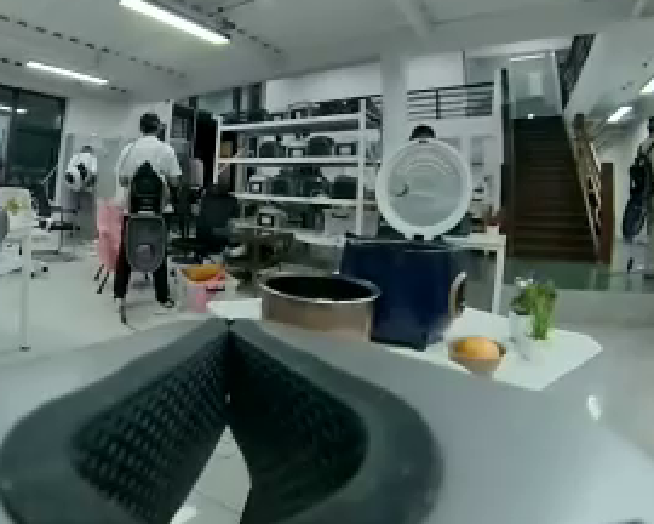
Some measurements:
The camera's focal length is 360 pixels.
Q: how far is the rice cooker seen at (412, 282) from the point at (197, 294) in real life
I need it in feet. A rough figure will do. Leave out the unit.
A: 8
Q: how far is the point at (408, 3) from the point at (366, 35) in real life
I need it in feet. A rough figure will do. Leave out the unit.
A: 3
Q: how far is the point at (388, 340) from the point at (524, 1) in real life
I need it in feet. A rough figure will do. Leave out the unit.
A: 12
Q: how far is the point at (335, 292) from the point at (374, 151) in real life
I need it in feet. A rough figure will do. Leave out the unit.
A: 11
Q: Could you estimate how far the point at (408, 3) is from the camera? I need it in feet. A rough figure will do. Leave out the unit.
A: 9
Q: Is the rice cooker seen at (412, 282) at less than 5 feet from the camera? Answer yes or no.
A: Yes
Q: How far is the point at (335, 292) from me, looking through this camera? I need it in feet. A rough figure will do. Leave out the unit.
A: 3
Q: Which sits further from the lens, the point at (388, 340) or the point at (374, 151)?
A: point at (374, 151)
